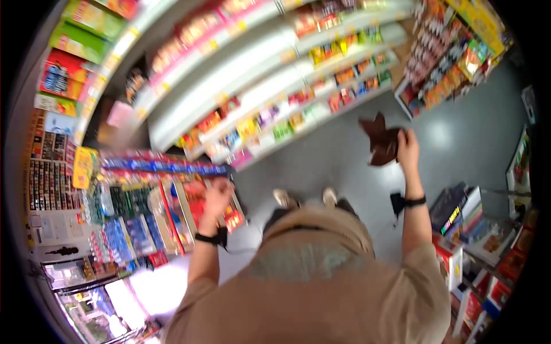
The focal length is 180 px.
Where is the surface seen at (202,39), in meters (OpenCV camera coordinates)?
(-0.192, -0.335, 0.358)

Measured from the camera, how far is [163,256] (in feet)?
5.385

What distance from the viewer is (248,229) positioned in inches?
59.90

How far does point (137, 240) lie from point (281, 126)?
6.095 feet

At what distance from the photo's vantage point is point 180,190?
2.814 ft

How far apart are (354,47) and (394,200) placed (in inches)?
29.75

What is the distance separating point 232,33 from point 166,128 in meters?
0.498

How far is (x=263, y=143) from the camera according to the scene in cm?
139.6

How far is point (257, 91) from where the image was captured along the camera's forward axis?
81.4 cm

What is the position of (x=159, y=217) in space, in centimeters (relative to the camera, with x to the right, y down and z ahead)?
(-67.6, 31.6, 84.7)

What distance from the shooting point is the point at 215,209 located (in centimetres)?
46.5

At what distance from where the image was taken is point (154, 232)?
5.097 feet

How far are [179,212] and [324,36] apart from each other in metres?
1.061

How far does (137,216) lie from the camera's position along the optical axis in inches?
55.93

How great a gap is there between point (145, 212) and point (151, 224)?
0.519 ft

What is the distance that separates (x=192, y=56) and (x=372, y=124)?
2.179 feet

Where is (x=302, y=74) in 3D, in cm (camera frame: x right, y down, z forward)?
(13.9, -43.5, 77.7)

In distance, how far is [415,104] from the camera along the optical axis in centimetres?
101.8
